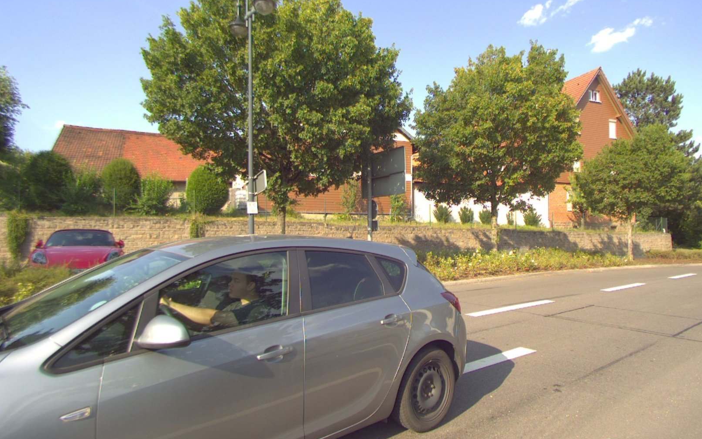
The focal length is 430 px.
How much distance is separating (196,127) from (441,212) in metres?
20.1

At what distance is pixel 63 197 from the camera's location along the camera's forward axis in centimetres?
1968

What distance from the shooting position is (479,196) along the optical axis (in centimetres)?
1884

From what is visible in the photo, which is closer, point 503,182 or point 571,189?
point 503,182

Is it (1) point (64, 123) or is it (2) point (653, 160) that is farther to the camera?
(1) point (64, 123)

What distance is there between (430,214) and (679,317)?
71.5ft

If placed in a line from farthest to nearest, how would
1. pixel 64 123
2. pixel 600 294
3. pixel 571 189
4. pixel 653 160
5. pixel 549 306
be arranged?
pixel 64 123 > pixel 571 189 > pixel 653 160 > pixel 600 294 > pixel 549 306

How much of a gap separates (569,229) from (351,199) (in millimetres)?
15848

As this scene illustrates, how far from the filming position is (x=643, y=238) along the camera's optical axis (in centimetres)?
3188

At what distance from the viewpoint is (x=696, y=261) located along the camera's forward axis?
22.1 metres

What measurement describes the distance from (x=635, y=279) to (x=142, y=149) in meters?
38.5

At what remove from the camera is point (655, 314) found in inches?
307

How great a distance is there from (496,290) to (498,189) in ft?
26.7

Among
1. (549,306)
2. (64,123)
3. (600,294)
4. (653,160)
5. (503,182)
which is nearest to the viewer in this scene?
(549,306)

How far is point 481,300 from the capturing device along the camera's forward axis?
31.8ft

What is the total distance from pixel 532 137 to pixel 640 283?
6012 millimetres

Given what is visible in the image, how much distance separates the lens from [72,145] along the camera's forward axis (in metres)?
37.3

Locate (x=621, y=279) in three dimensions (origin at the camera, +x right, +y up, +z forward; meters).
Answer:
(9.15, -1.94, 14.18)

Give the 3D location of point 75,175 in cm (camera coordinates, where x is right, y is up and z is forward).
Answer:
(-1233, 191, 2014)

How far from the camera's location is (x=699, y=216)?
1600 inches

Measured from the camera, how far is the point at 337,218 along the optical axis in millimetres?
25725

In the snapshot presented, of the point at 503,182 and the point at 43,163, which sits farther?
the point at 43,163

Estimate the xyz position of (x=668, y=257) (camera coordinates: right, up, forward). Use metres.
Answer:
(17.76, -2.05, 23.38)
